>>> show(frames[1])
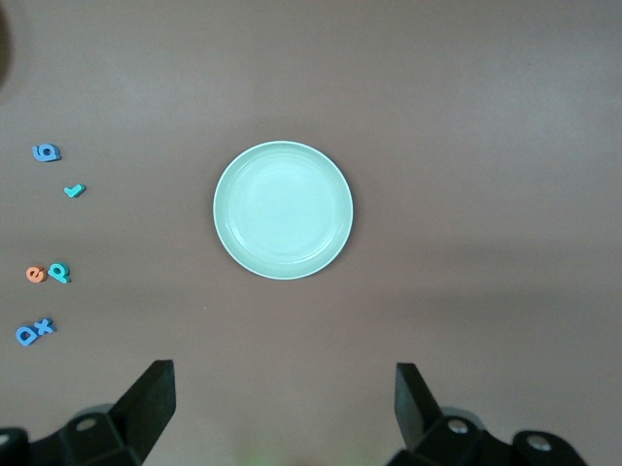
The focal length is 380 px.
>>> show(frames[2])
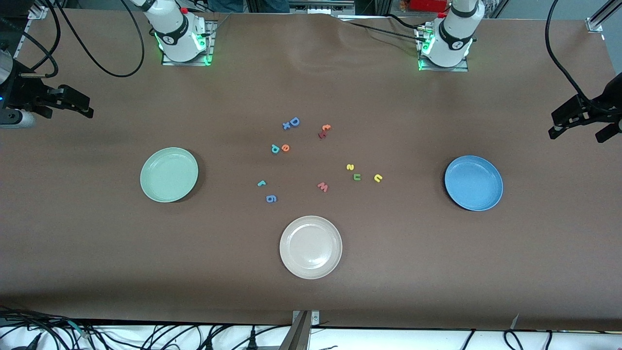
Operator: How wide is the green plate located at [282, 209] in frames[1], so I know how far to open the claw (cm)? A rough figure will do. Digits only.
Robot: 20
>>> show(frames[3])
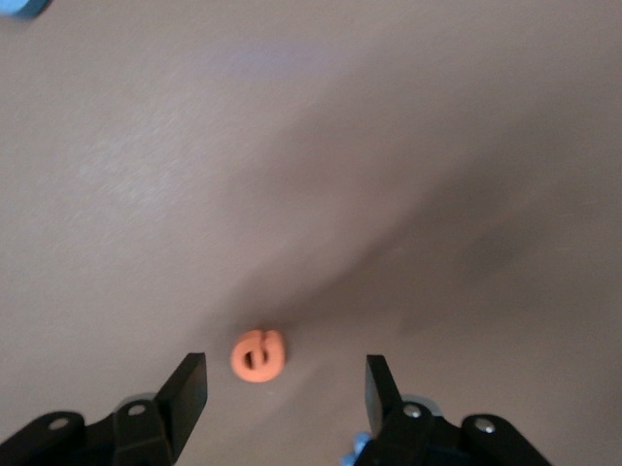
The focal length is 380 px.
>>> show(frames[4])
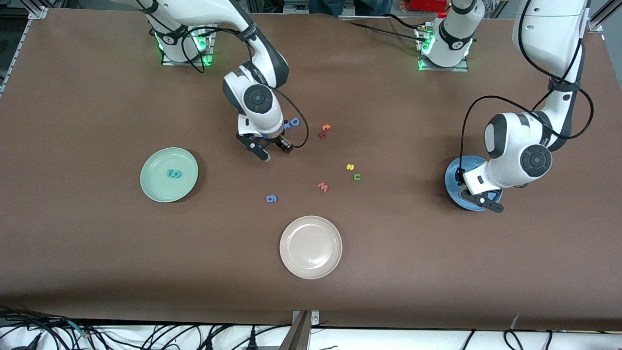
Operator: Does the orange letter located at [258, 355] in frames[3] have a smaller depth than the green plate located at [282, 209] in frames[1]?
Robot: yes
